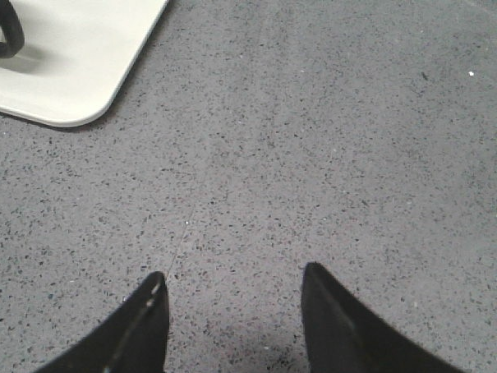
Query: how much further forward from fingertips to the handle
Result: 22.5 cm
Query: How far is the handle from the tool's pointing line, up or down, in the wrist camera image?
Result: Up: 6.5 cm
